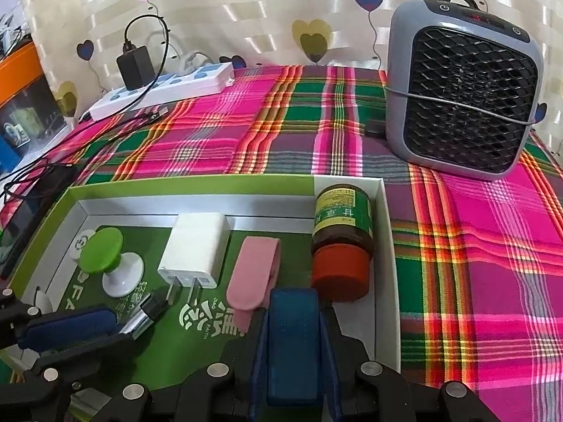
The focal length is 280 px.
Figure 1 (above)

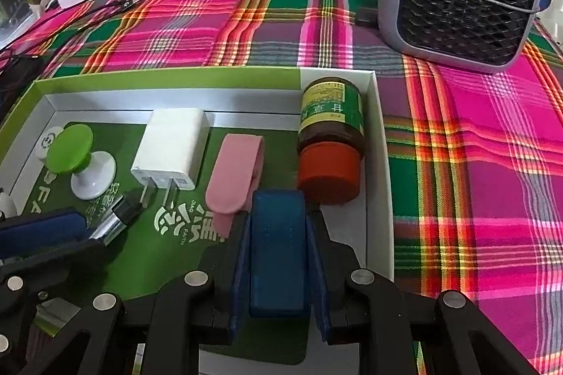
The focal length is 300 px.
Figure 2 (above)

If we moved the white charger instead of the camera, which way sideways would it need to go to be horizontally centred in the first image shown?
right
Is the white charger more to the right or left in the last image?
left
